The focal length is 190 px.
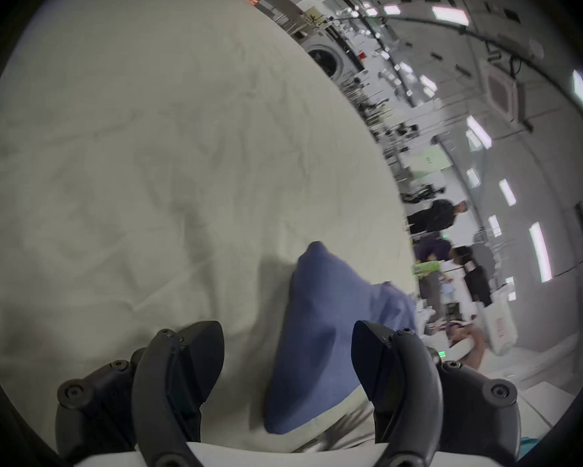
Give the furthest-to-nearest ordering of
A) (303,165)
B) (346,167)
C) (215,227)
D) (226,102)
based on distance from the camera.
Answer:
(346,167) → (303,165) → (226,102) → (215,227)

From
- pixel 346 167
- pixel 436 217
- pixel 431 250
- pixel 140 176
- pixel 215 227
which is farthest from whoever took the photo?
pixel 436 217

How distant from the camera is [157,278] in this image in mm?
128

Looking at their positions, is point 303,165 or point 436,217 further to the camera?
point 436,217

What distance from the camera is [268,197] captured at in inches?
9.95

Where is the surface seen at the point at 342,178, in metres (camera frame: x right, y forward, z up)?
(0.137, 0.484, 0.148)

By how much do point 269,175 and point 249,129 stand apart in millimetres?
79

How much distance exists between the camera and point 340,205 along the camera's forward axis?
0.428 metres

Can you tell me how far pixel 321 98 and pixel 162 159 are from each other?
0.659 metres

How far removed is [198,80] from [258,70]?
21.2 cm

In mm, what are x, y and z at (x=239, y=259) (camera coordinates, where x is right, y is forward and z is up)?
(-54, 194, -27)

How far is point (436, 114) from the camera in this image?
14.856 feet

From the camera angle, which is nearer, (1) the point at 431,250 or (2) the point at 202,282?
(2) the point at 202,282

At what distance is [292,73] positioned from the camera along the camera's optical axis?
483mm

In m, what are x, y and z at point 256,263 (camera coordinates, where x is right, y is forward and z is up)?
(-0.039, 0.211, -0.034)

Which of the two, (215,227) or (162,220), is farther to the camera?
(215,227)

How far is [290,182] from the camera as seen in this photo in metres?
0.300

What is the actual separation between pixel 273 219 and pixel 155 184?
14.9cm

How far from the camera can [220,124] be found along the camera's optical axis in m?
0.216

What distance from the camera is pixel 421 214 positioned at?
276.5cm

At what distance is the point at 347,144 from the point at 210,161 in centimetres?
56.7

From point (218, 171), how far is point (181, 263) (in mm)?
112

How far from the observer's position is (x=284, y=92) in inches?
15.35
